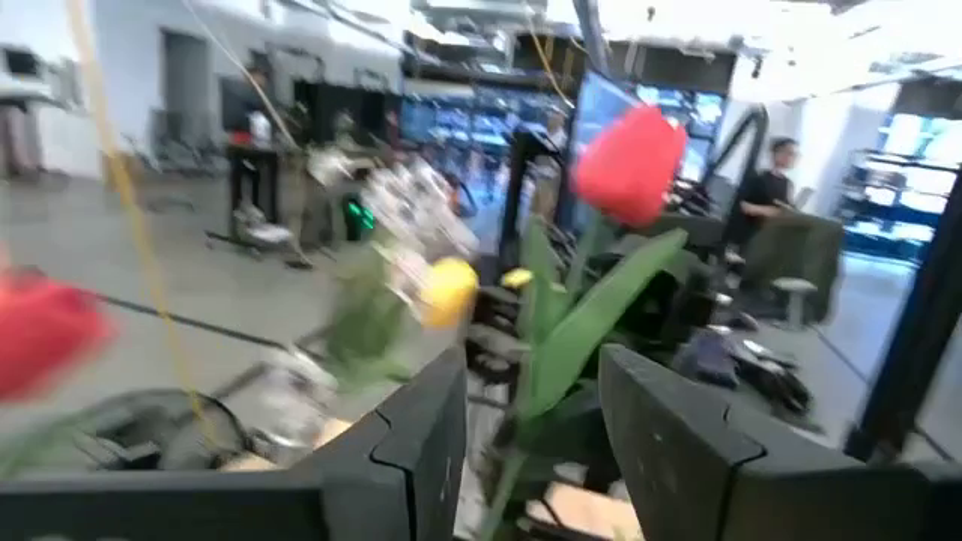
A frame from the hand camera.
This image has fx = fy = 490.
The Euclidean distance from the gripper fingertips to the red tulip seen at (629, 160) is 0.11 m.
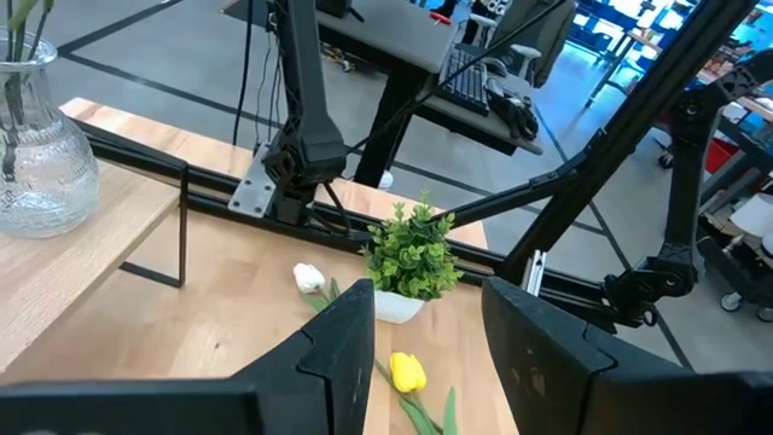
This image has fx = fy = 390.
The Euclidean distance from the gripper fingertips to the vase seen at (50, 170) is 0.30 m.
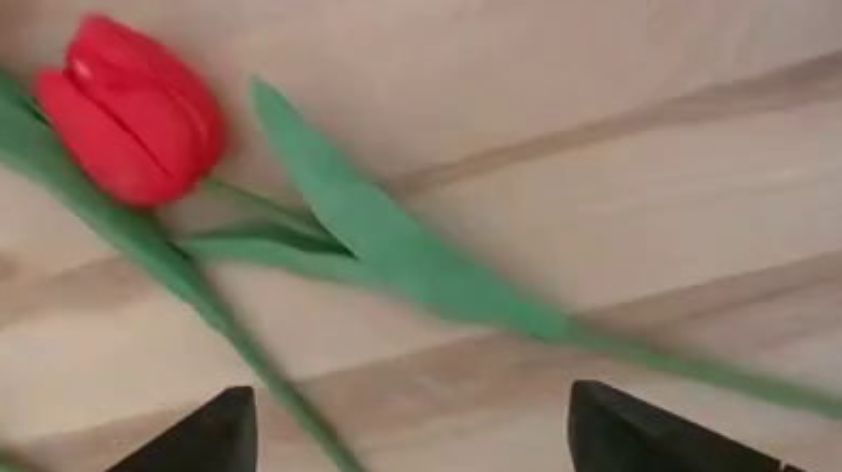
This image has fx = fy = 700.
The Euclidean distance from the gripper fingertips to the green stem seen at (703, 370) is 0.12 m.
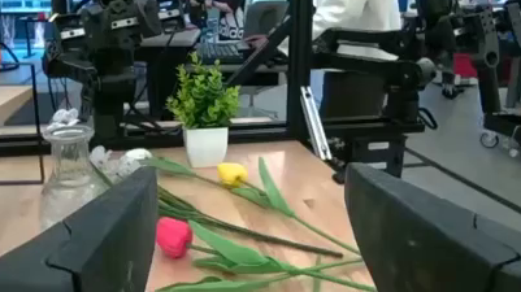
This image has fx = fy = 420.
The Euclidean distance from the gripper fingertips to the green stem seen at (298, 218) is 0.42 m.
